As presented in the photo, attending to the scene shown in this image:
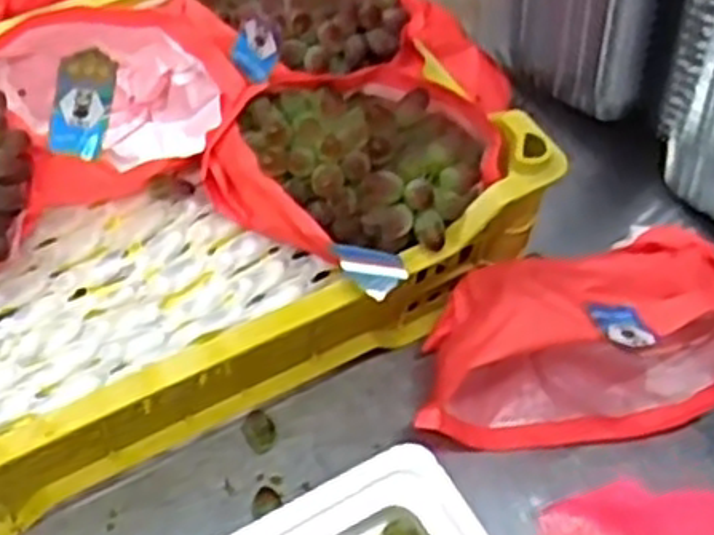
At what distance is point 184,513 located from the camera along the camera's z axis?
0.558 meters

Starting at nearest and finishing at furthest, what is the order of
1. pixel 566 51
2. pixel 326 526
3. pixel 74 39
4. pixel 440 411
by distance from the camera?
1. pixel 326 526
2. pixel 440 411
3. pixel 74 39
4. pixel 566 51

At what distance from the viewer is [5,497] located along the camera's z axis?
20.52 inches

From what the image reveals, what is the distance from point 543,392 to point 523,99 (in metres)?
0.271

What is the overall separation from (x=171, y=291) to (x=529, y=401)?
0.766 ft

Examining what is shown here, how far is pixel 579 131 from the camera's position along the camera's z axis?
765 mm

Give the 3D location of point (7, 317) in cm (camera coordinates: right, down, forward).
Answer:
(-20.9, 3.0, 55.5)

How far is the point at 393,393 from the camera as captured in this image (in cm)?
60.8

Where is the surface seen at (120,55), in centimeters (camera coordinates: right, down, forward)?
(-16.4, -14.8, 65.0)

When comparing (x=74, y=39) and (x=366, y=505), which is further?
(x=74, y=39)

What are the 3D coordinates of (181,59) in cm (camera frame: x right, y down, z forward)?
(-12.0, -14.2, 64.2)

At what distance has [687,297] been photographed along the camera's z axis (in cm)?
58.6

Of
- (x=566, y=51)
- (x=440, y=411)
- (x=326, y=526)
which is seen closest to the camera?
(x=326, y=526)

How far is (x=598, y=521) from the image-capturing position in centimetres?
15.7

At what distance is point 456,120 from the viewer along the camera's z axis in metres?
0.613

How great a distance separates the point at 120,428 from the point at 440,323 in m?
0.209

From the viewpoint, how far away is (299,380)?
590 millimetres

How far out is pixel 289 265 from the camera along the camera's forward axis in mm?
598

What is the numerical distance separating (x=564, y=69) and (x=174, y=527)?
0.441 m

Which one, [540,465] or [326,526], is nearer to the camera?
[326,526]

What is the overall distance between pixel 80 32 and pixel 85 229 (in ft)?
0.478

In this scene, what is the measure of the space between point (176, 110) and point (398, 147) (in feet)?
0.592

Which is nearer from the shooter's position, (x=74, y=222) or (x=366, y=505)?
(x=366, y=505)
